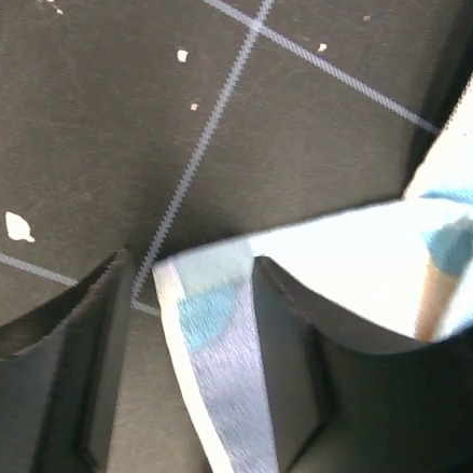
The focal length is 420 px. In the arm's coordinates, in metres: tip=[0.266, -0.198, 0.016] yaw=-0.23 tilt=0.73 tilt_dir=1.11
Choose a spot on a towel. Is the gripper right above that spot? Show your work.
Towel: pixel (440, 260)
Where the gripper would land: (189, 265)
Offset right in the image ≈ 0.101 m
Offset up in the image ≈ -0.002 m
Image right, in the arm's axes = (cos(yaw), sin(yaw)) = (cos(-0.23), sin(-0.23)) = (0.974, -0.228)
Image up, in the arm's axes = (-sin(yaw), cos(yaw)) = (0.228, 0.974)
Move = offset right · image right + offset up · image up = 0.101 · (0.974, -0.228) + (-0.002) · (0.228, 0.974) = (0.098, -0.025) m
Target = tip + move = (0.266, -0.198) + (0.098, -0.025) = (0.364, -0.223) m
Length of the move = √(0.098² + (-0.025)²) = 0.101 m
Lined up (within 0.02 m)? 0.101 ≥ 0.02, so no
